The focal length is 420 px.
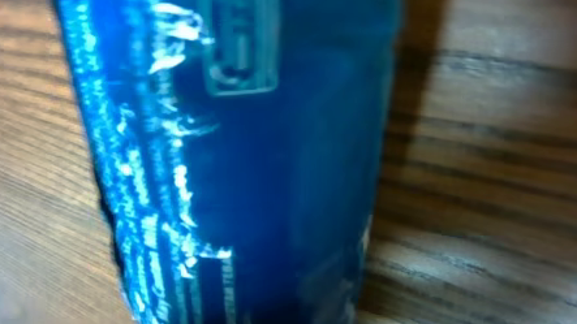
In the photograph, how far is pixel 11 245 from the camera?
0.597 ft

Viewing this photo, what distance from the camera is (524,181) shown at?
6.9 centimetres

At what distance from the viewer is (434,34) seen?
2.63 inches

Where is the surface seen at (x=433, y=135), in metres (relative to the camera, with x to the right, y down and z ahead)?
(0.024, -0.004, 0.073)

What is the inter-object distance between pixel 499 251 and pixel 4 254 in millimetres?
210

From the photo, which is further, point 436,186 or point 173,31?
point 436,186

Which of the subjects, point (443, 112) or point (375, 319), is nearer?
point (443, 112)

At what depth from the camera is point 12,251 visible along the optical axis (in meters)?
0.18

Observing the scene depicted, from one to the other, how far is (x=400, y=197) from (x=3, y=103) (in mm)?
133

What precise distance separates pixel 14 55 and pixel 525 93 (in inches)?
5.21

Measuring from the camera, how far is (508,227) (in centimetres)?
7.3

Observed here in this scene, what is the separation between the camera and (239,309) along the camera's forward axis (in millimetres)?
57

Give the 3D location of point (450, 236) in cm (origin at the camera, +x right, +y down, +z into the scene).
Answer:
(2.9, 1.3, 7.8)

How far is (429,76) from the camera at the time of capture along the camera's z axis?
0.07 m

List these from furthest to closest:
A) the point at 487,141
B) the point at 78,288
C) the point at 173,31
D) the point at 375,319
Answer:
the point at 78,288, the point at 375,319, the point at 487,141, the point at 173,31

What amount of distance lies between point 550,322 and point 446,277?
0.02 metres

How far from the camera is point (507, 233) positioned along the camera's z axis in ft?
0.24
